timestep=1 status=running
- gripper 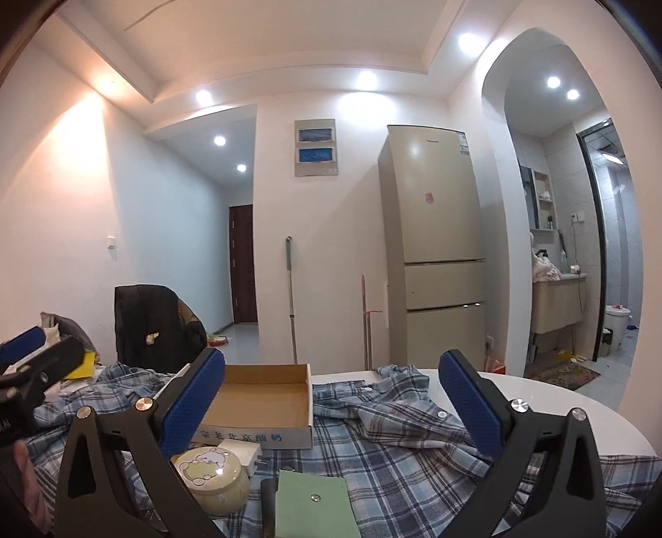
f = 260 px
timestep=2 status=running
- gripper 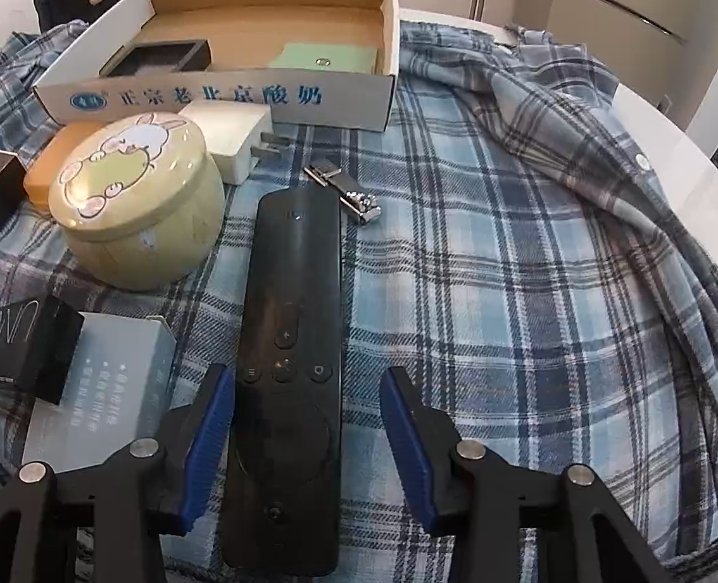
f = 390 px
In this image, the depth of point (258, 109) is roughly 0.2 meters.
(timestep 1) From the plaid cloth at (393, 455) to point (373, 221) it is 1.7 meters.
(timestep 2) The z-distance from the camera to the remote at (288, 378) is 0.1 meters.
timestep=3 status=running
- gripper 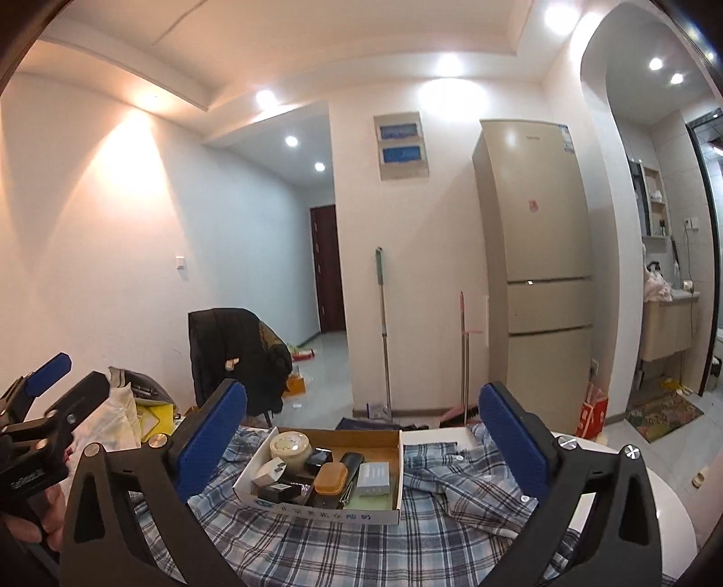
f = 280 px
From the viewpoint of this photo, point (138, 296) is 1.4 meters away.
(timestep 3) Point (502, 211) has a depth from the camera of 1.1 meters.
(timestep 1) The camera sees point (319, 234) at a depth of 1.8 meters.
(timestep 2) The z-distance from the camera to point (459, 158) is 0.2 meters.
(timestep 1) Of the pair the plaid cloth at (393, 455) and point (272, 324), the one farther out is point (272, 324).
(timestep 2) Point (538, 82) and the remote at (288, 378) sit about 0.3 meters from each other.
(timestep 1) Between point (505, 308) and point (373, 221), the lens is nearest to point (505, 308).
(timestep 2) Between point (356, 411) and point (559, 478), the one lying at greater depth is point (356, 411).
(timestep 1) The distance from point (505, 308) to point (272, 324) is 1.6 meters.
